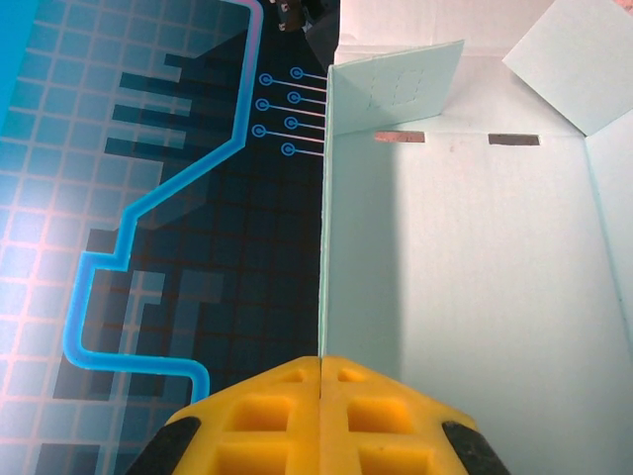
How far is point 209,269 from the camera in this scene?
0.43 meters

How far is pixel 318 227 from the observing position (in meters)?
0.47

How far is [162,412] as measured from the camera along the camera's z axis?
0.40 m

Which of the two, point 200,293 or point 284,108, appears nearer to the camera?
point 200,293

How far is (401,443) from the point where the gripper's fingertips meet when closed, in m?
0.04

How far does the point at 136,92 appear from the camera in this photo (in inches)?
18.13

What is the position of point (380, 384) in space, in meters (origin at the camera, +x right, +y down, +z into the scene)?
(0.013, 0.029, 0.076)

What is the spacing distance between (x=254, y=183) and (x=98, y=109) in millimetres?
201

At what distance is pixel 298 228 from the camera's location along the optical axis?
1.524ft

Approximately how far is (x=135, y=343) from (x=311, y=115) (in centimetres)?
34.2

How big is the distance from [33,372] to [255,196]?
291mm

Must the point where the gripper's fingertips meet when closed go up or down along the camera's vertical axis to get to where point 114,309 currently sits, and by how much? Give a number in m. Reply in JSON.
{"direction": "down", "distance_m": 0.043}

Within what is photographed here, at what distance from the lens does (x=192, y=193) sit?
0.45 meters

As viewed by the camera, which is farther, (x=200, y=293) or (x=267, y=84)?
(x=267, y=84)

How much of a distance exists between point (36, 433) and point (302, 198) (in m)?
0.36

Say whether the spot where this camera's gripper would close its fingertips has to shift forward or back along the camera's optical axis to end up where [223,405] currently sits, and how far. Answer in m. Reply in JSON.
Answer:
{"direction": "back", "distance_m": 0.025}

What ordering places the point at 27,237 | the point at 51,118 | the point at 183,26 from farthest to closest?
the point at 183,26
the point at 51,118
the point at 27,237

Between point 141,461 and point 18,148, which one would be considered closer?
point 141,461

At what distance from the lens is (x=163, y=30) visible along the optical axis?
48.3 centimetres

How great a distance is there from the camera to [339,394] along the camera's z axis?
2.80 inches

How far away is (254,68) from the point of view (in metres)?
0.50

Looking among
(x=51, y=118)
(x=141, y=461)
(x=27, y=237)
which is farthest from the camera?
(x=51, y=118)

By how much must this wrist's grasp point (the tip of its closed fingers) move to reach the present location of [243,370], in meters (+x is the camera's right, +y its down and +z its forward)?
(-0.080, 0.111, 0.326)

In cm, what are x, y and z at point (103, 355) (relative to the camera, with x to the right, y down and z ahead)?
(-22.1, 12.3, 39.6)

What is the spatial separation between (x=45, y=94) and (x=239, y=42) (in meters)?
0.24

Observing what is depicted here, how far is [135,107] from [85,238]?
16.6 centimetres

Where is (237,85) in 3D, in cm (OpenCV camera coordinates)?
(-10.0, -19.3, 48.8)
